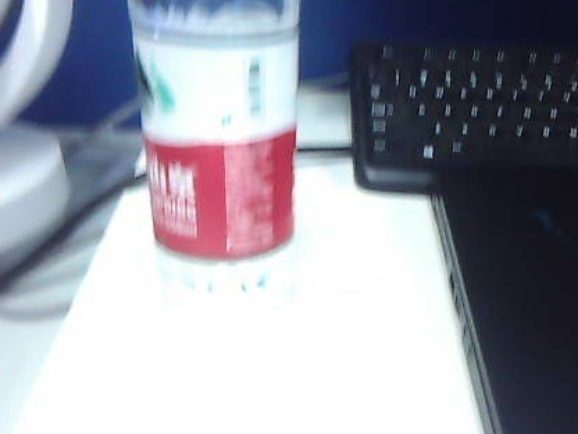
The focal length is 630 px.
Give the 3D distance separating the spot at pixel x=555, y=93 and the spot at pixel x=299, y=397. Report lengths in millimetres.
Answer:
323
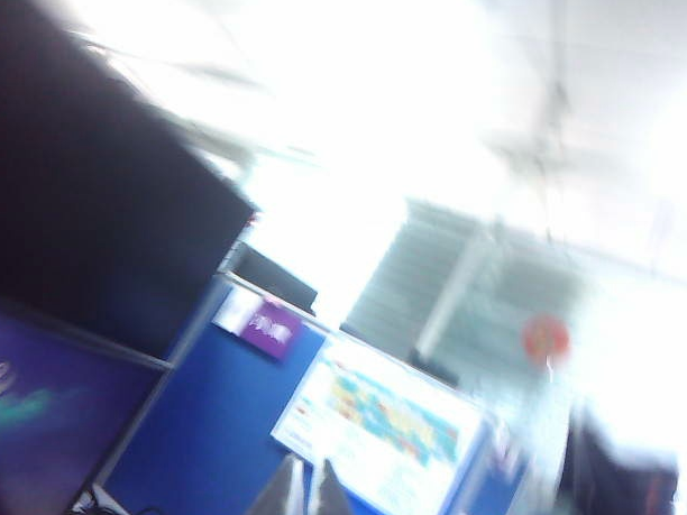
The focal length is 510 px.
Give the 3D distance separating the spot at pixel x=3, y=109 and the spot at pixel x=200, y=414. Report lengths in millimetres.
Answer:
643
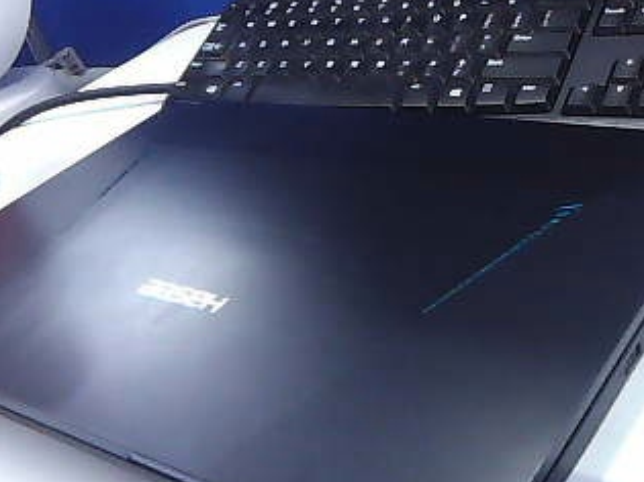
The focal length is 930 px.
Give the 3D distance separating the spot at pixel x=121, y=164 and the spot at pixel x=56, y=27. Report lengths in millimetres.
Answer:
561
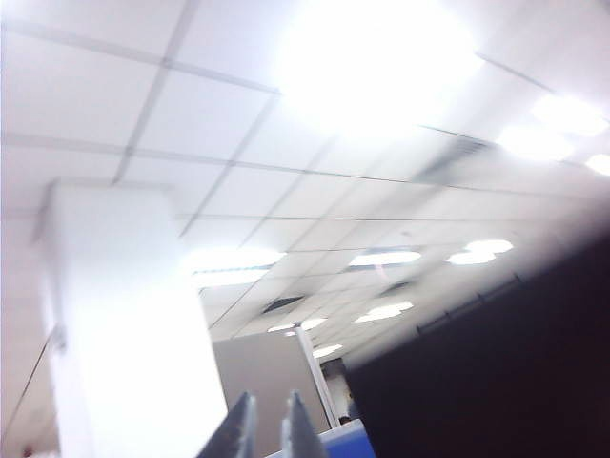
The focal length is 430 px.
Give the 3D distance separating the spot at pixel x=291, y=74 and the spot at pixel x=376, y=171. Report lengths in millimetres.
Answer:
1114
